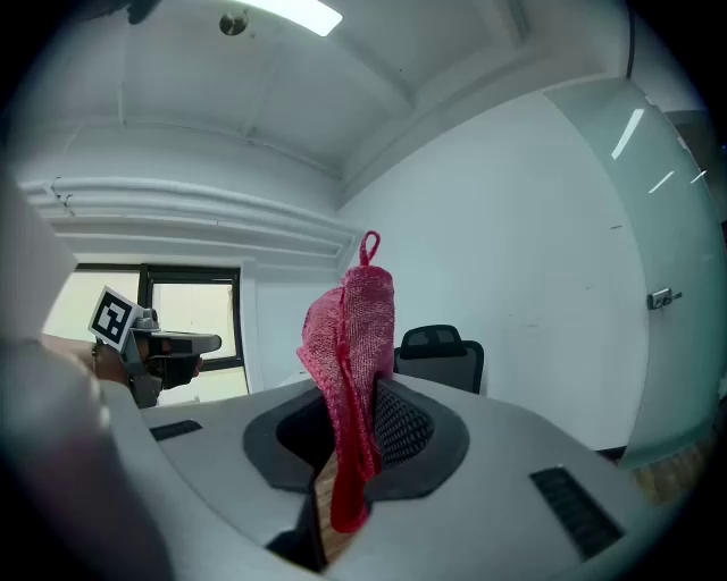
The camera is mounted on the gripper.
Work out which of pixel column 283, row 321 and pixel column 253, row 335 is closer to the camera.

Pixel column 253, row 335.

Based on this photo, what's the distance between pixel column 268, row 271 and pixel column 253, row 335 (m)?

0.60 m.

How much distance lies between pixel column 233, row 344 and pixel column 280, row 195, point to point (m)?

1.60 m.

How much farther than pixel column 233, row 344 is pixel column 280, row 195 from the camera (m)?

0.24 m.

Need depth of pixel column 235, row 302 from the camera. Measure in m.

1.43 m.

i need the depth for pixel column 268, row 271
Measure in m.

1.51 m.

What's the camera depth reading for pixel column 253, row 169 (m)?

1.44 m.

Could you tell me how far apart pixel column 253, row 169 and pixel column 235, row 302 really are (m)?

1.42 m.

